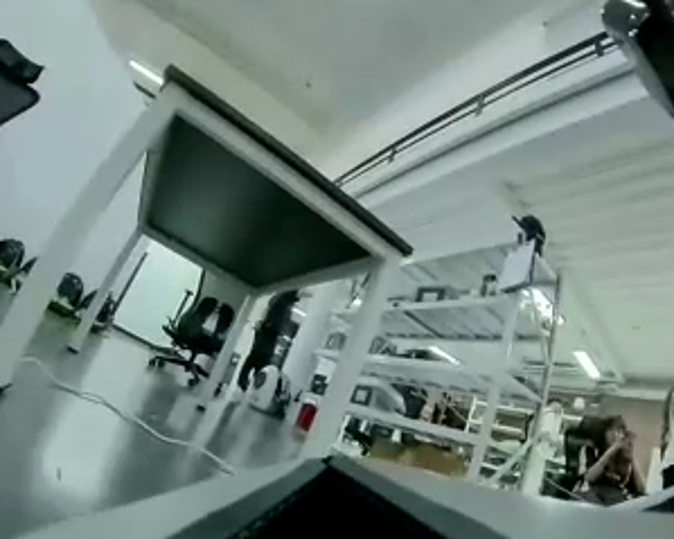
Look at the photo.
Operator: Guess how far the spot at column 519, row 113 is from the lens.
Robot: Its depth is about 2.29 metres.
Operator: Which is farther from the spot the photo was taken from, the spot at column 436, row 240 or the spot at column 278, row 386?
Robot: The spot at column 436, row 240 is further away.
Operator: distance from camera to the spot at column 170, row 10?
Robot: 5.51 metres from the camera.
Operator: Tell me the distance from the camera to the spot at column 244, row 217.
Robot: Looks like 1.12 metres.
Operator: Camera distance of the spot at column 34, row 513?
Robot: 0.21 metres.
Operator: What's the camera depth reading for the spot at column 255, row 386?
Robot: Estimated at 2.76 metres.
Operator: Estimate, in the real 3D scene, the distance from the spot at column 519, row 113 to the spot at column 244, row 217.
Robot: Straight line: 2.26 metres.
